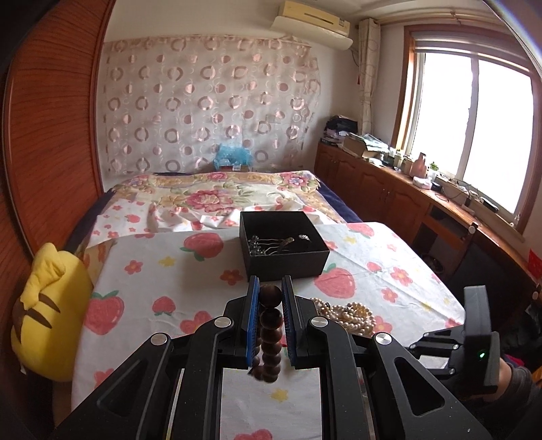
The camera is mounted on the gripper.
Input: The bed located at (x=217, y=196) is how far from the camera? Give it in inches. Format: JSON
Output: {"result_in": 47.1}
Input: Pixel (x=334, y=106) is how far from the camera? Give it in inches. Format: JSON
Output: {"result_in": 80.3}
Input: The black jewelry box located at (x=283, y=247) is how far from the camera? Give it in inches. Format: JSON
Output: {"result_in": 14.2}
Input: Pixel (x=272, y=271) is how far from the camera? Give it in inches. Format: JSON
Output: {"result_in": 12.3}
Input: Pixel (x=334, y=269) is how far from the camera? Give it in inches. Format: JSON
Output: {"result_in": 14.5}
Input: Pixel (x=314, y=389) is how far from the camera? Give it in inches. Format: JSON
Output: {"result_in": 7.3}
